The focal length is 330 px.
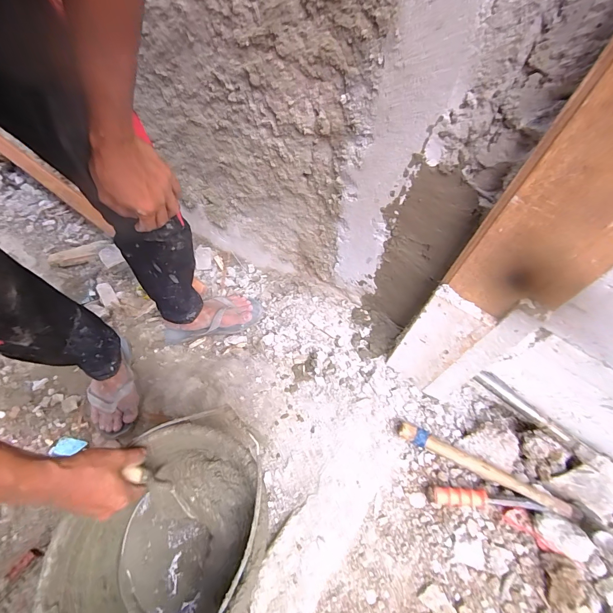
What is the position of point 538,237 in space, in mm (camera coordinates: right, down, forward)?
(256, -76, 367)

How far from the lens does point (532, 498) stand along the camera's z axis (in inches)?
22.05

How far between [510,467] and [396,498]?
21.6 centimetres

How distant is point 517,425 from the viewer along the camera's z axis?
67.4cm

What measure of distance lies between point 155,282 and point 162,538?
458mm

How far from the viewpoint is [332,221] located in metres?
0.669

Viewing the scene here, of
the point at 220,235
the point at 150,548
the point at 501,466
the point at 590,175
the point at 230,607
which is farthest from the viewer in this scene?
the point at 220,235

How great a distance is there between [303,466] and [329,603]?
0.676ft

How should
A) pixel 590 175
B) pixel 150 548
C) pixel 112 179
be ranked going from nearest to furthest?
1. pixel 590 175
2. pixel 112 179
3. pixel 150 548

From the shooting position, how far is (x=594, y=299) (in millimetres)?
452

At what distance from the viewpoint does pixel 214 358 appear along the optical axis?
81.2cm

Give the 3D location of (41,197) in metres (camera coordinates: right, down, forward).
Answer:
(-0.916, -0.378, 1.149)

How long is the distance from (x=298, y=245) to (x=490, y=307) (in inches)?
18.14

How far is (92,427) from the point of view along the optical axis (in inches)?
29.64

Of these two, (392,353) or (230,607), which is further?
(392,353)

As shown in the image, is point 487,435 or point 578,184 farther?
point 487,435

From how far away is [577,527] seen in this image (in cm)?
53.4

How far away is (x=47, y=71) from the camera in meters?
0.371

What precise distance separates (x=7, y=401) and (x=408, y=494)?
897 mm

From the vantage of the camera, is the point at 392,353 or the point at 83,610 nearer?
the point at 83,610

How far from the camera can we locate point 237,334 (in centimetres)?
83.2

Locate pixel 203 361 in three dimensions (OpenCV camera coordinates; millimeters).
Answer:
(-252, 133, 809)

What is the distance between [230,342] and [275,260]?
247 millimetres
